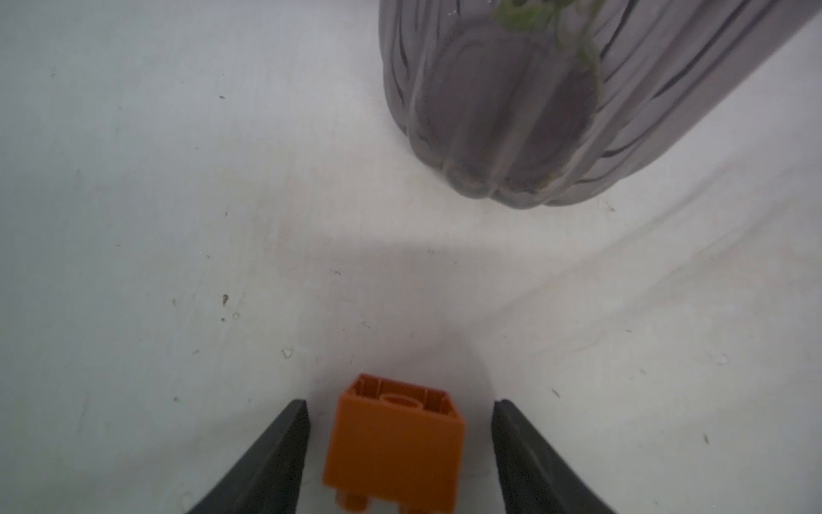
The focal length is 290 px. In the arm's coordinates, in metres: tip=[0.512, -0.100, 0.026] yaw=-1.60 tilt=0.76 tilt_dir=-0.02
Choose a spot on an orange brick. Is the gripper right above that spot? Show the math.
Orange brick: pixel (393, 441)
Going straight down, the gripper lands at: (405, 416)
Error right in the picture ~ -0.003 m
Error up in the picture ~ -0.001 m
Picture right, in the arm's axes = (cos(yaw), sin(yaw)) = (cos(-1.60), sin(-1.60)) = (-0.029, -1.000)
Picture up, in the arm's axes = (-sin(yaw), cos(yaw)) = (1.000, -0.029)
Move = error right * picture right + error up * picture up = -0.003 * (-0.029, -1.000) + (-0.001) * (1.000, -0.029) = (-0.001, 0.003) m
Target = tip + move = (0.512, -0.100) + (-0.001, 0.003) = (0.511, -0.097) m
Distance to move = sqrt((-0.001)**2 + 0.003**2) = 0.003 m
Lined up (within 0.02 m)? 0.003 < 0.02, so yes
